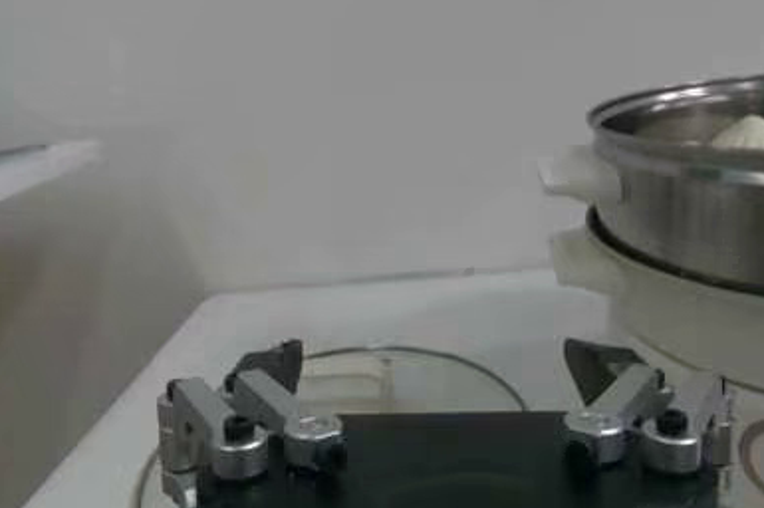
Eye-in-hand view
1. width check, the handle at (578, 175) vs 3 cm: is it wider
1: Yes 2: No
1
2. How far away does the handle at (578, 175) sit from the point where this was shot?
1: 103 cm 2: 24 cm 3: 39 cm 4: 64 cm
3
